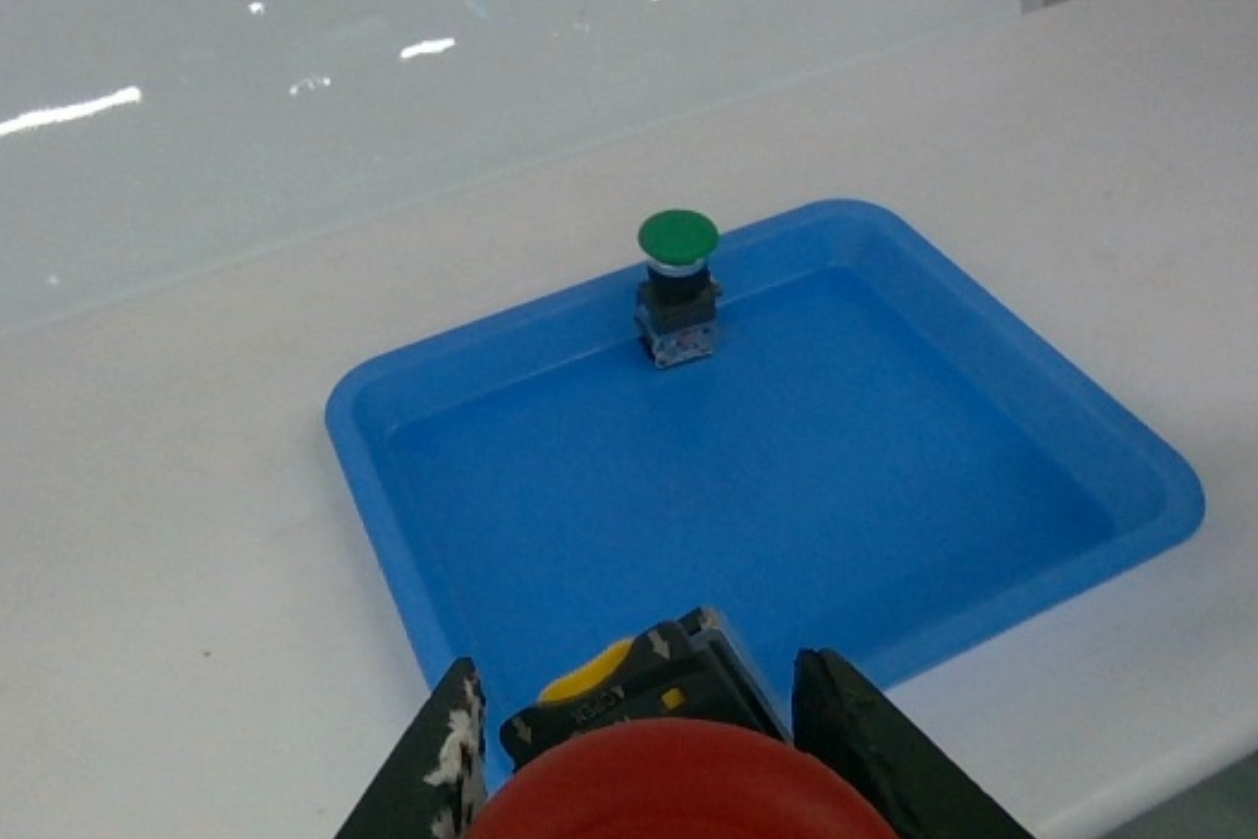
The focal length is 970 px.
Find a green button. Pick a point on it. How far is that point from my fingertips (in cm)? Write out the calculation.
Where the fingertips would meet: pixel (645, 689), depth ≈ 10.0 cm
Green button: pixel (673, 235), depth ≈ 46.1 cm
Ahead = object depth − fingertip depth = 46.1 − 10.0 = 36.1 cm
Right of the fingertips ≈ 4.5 cm
Down from the fingertips ≈ -13.6 cm
Distance = √(ahead² + right² + down²) = √(36.1² + 4.5² + (-13.6)²) = 38.8 cm
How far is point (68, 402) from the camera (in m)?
0.539
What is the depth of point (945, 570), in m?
0.421
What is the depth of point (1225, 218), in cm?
56.5
